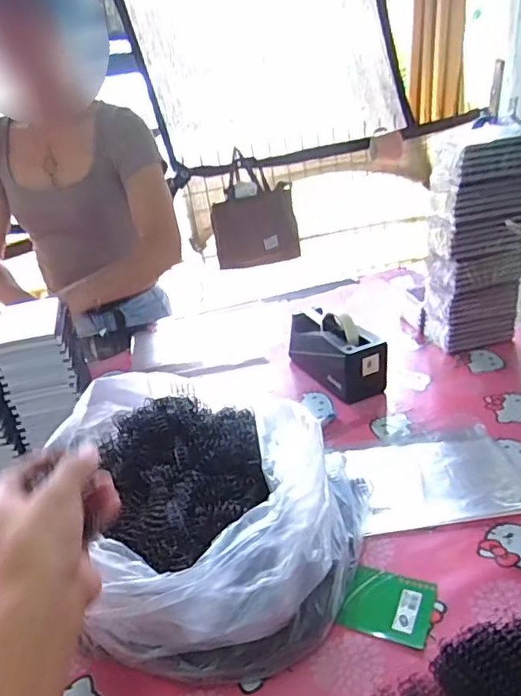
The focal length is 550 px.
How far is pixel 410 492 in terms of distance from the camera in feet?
2.240

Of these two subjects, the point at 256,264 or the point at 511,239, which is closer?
the point at 511,239

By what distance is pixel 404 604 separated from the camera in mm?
522

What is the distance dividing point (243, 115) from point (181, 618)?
167.7 cm

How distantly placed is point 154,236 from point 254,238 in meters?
0.681

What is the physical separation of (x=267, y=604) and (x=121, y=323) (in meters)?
0.966

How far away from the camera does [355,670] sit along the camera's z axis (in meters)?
0.463

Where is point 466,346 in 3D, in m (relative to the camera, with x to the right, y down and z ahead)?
(0.363, 0.000, 0.977)

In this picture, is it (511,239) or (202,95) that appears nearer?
(511,239)

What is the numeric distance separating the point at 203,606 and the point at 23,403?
41.7 cm

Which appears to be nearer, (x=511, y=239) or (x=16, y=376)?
(x=16, y=376)

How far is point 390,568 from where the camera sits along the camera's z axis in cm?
57.1

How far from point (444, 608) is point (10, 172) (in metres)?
1.177

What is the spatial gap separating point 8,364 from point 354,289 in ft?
2.875

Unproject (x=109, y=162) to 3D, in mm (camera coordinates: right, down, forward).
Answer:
(-306, -366, 1160)

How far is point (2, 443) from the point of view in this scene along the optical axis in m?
0.710

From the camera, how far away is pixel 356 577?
1.812 feet

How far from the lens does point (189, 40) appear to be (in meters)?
1.774

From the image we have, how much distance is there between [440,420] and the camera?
2.652 feet

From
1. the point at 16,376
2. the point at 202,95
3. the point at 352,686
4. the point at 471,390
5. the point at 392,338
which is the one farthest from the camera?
the point at 202,95

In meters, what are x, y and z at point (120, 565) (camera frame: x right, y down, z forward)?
(-0.112, 0.174, 0.418)

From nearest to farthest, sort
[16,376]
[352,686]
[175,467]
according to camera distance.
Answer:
[352,686]
[175,467]
[16,376]

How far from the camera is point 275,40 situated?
1834 mm
